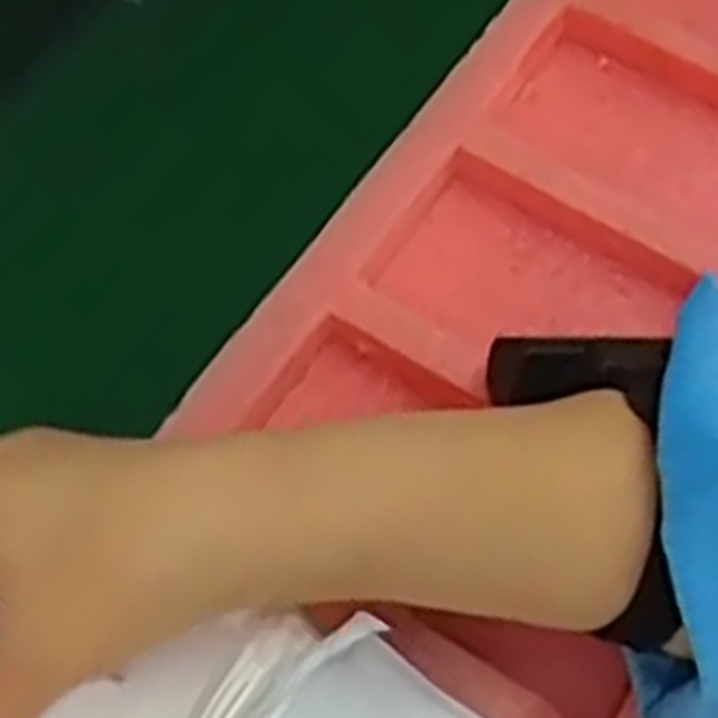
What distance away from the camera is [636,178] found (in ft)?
1.54

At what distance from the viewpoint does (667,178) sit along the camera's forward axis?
0.47 meters

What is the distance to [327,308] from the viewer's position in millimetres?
431

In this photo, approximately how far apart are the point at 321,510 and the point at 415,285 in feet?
0.47

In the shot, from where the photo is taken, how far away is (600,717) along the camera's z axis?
38.7 centimetres

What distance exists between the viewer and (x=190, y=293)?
550mm

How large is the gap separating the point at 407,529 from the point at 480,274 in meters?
0.15

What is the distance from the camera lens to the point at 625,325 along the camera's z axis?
45.2 cm

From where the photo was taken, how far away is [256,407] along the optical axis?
1.387 ft

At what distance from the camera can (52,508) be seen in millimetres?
322

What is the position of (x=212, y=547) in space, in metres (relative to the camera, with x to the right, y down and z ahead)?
(-0.034, 0.044, 0.316)

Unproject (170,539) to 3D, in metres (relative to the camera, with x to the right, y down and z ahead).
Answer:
(-0.044, 0.042, 0.315)

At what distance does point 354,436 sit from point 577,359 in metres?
0.09

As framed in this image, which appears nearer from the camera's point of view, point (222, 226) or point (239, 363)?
point (239, 363)

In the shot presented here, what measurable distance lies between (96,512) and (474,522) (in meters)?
0.09

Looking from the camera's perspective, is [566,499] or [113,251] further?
[113,251]

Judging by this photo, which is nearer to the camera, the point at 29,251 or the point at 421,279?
the point at 421,279

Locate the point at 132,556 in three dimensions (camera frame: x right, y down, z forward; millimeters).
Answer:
(-53, 46, 315)

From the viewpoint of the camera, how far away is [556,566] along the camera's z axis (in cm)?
33.3

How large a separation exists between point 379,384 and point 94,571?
143 millimetres

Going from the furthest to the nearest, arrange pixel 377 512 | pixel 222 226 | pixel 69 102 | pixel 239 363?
pixel 69 102
pixel 222 226
pixel 239 363
pixel 377 512

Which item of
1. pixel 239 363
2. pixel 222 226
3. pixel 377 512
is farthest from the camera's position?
pixel 222 226

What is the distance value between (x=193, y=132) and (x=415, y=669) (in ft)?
0.94
